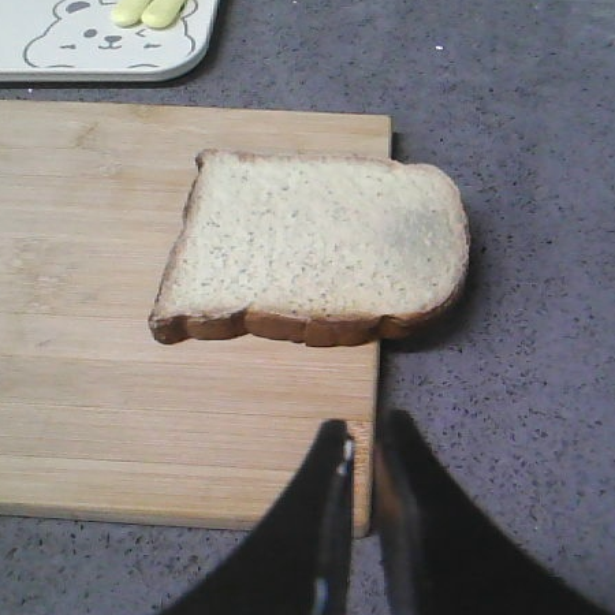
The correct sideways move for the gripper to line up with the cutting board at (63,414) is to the left.
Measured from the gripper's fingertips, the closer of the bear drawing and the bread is the bread.
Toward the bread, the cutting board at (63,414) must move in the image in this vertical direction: up.
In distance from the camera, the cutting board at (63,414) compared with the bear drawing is closer.
